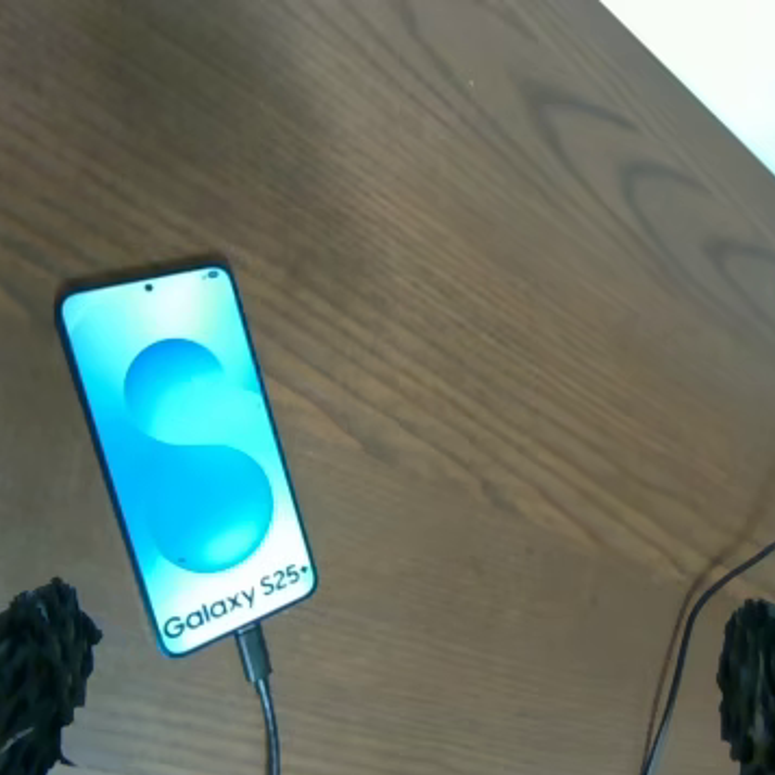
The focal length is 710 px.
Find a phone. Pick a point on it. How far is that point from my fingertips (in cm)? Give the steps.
Where the fingertips would meet: pixel (397, 641), depth ≈ 9.5 cm
Phone: pixel (155, 335), depth ≈ 29.5 cm
Ahead = object depth - fingertip depth = 29.5 - 9.5 = 20.0 cm
Right of the fingertips ≈ -10.4 cm
Down from the fingertips ≈ -5.7 cm
Straight-line distance = sqrt(ahead^2 + right^2 + down^2) = sqrt(20.0^2 + (-10.4)^2 + (-5.7)^2) = 23.3 cm
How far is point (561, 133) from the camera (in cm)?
45.4
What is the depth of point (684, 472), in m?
0.505
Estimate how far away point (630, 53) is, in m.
0.500
